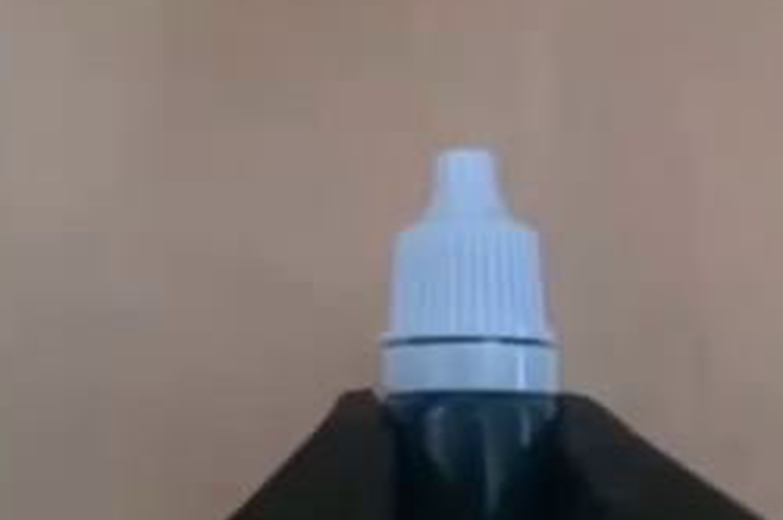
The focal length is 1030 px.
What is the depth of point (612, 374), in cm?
13.1
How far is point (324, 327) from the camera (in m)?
0.128
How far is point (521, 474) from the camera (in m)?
0.091
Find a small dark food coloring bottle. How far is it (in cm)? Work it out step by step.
Pixel: (471, 355)
Opposite edges: (383, 400), (555, 400)
Span in the image = 555 − 383 = 172 px
True span ≈ 1.6 cm
Depth = focal length × true span / span in the image = 1030 × 1.6 / 172 = 9.6 cm
